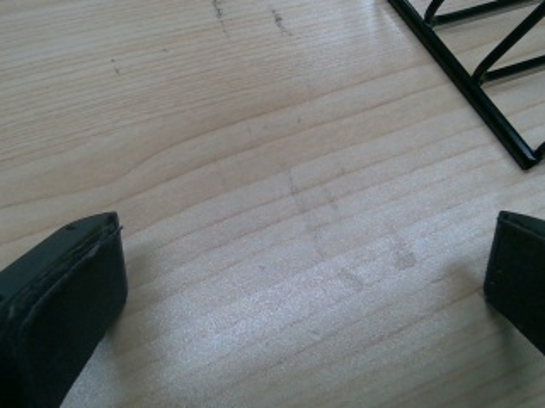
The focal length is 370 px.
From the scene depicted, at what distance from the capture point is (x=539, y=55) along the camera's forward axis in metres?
0.139

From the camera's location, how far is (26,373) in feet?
0.181

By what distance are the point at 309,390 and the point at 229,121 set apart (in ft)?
0.281

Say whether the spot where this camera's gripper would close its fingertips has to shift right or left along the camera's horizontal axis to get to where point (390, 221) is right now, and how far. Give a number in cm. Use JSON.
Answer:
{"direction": "right", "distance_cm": 2.8}

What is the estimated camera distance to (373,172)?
0.388 feet

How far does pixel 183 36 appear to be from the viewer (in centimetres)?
14.2

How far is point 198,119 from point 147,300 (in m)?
0.061

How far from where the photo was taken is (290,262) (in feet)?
0.349

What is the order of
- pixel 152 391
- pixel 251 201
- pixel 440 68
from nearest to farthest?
1. pixel 152 391
2. pixel 251 201
3. pixel 440 68

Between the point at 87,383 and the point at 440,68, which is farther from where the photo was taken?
the point at 440,68

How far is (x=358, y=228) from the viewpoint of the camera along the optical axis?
0.363 feet

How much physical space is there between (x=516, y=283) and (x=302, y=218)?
0.182ft

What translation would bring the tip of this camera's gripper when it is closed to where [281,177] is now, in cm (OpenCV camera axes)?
(-0.5, -1.6, 0.4)

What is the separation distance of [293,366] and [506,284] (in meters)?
0.054

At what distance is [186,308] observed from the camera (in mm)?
101

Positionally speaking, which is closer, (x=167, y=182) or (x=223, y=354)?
(x=223, y=354)

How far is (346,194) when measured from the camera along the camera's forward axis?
115mm

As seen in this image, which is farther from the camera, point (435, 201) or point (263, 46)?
point (263, 46)

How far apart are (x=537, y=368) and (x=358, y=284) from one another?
1.92 inches

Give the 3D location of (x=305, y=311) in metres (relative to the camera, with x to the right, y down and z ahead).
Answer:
(0.009, 0.029, 0.101)

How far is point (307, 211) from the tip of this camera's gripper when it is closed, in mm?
6

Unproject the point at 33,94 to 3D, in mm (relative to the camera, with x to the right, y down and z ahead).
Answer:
(-86, -39, 130)

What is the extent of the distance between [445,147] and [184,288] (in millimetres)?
94

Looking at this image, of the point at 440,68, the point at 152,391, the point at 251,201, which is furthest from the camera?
the point at 440,68

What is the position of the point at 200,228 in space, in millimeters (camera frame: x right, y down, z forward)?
(-22, 7, 110)

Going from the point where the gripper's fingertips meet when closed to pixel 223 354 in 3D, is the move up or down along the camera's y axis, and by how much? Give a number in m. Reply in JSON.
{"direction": "down", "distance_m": 0.032}

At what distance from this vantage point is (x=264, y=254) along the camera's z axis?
4.22 inches
